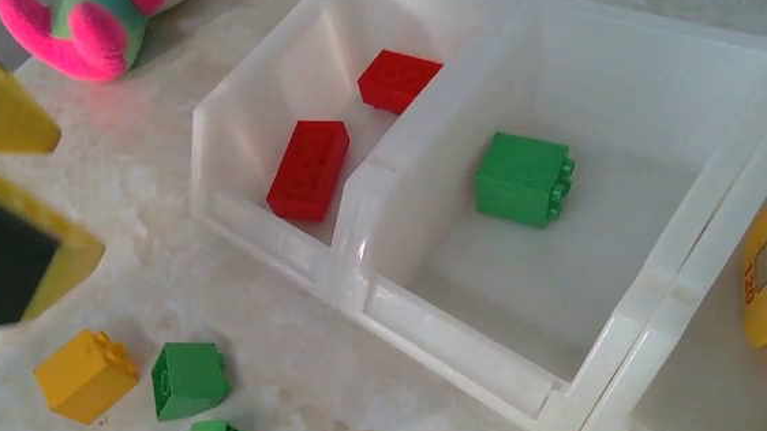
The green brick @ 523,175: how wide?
I'd put it at 4.6cm.
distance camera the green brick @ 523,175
Estimated at 26.9cm.
